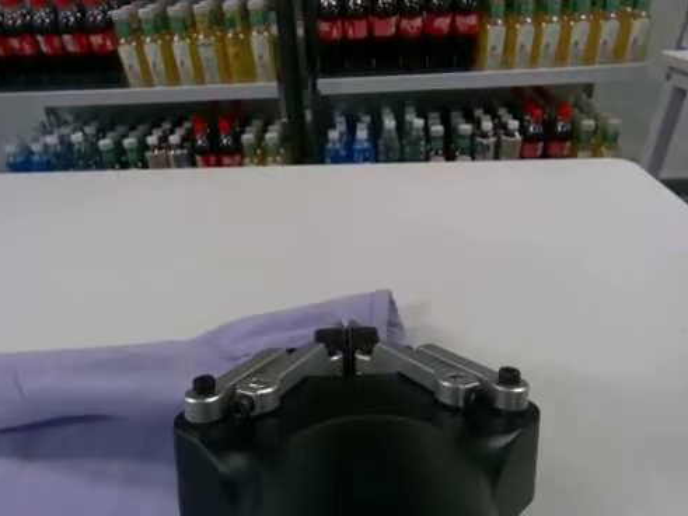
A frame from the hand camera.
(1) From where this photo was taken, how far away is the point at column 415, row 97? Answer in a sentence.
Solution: The point at column 415, row 97 has a depth from the camera of 150.1cm.
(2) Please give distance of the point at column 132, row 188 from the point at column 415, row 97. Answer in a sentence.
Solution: Between the point at column 132, row 188 and the point at column 415, row 97, the distance is 116.1cm.
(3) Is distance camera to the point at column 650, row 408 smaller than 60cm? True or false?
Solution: true
